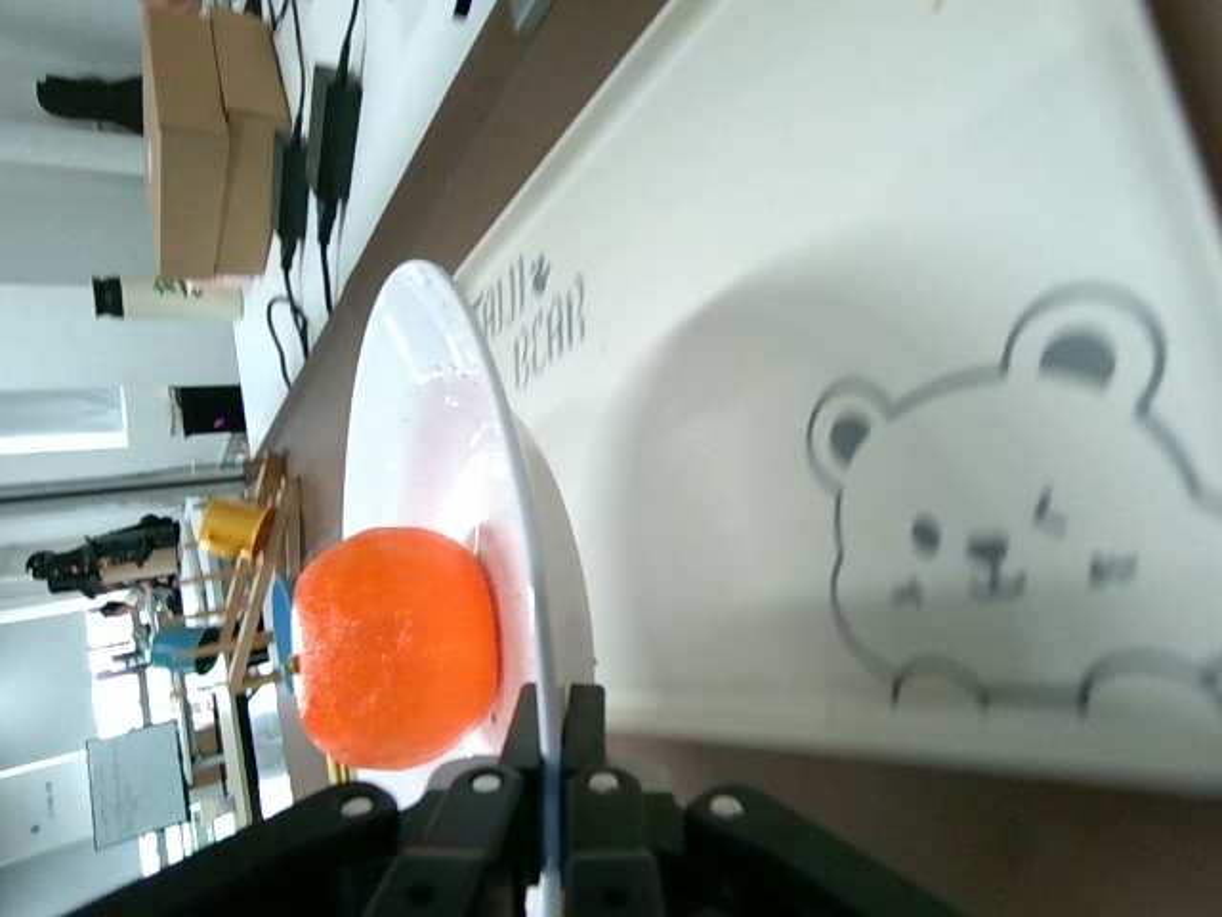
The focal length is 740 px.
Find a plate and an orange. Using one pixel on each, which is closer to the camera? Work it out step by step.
Plate: pixel (457, 438), depth ≈ 22.6 cm
Orange: pixel (392, 646), depth ≈ 19.8 cm
Depths: 19.8 < 22.6
Answer: orange
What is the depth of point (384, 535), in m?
0.216
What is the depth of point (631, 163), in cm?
31.1
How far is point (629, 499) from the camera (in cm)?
33.1
